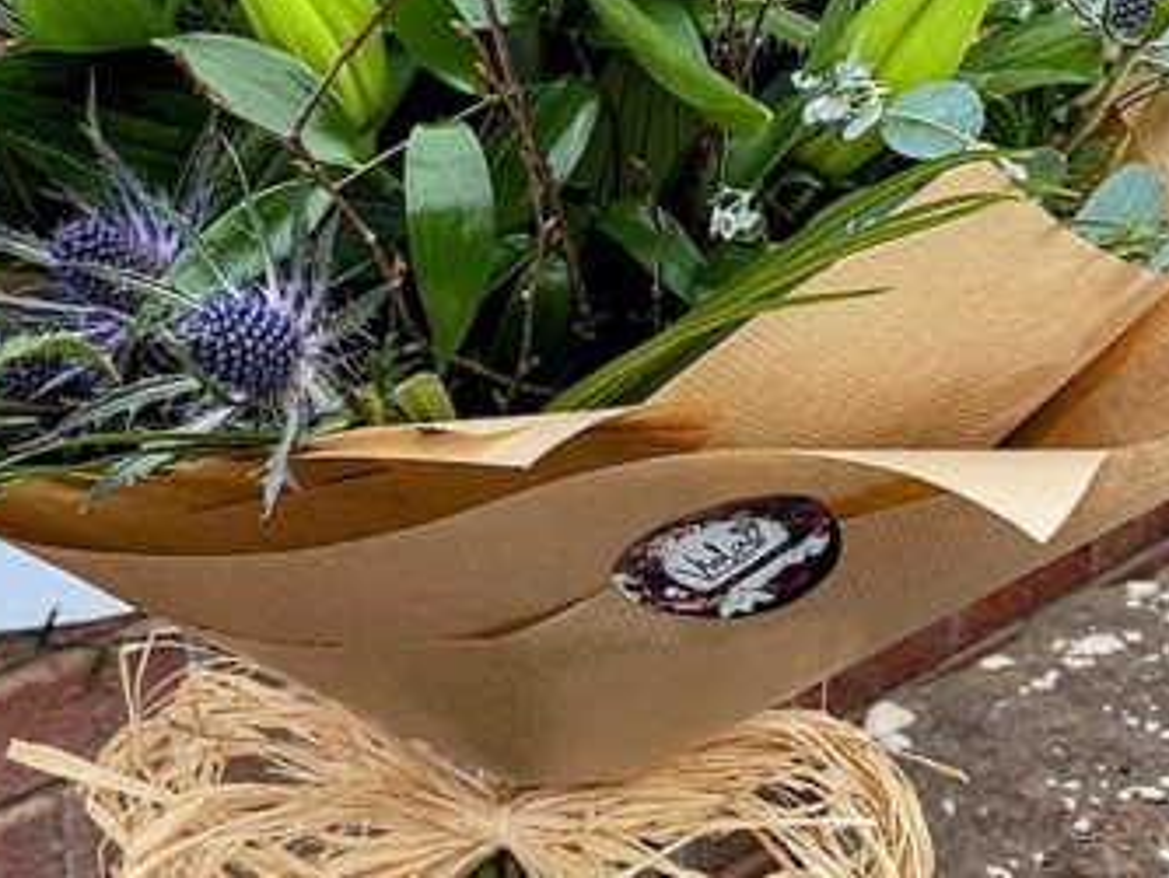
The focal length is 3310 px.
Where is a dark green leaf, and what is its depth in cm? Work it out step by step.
Location: (449, 229)
Opposite edges: (446, 127), (453, 358)
Size in pixels = sqrt((453 - 446)^2 + (358 - 127)^2) = 231 px
Actual size: about 6.2 cm
Distance from the camera = focal length * actual size / size in pixels = 3310 * 6.2 / 231 = 88.8 cm
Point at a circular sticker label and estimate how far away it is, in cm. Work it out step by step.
Location: (733, 557)
Opposite edges: (614, 582), (838, 536)
Size in pixels = sqrt((838 - 614)^2 + (582 - 536)^2) = 229 px
Actual size: about 6.5 cm
Distance from the camera = focal length * actual size / size in pixels = 3310 * 6.5 / 229 = 94.0 cm
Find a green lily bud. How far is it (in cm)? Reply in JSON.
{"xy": [925, 15], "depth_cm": 91.1}
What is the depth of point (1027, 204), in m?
0.89
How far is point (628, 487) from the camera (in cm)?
87.8
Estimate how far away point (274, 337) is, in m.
0.85
